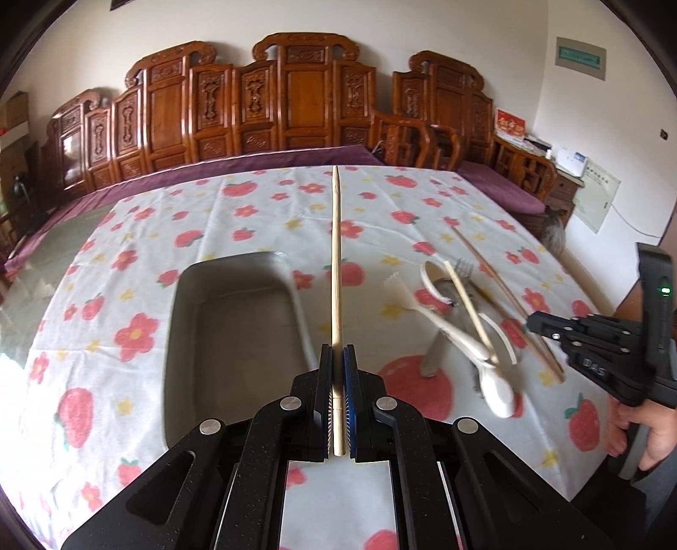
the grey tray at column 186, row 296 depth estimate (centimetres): 24
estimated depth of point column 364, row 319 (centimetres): 28
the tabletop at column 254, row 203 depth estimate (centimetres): 46
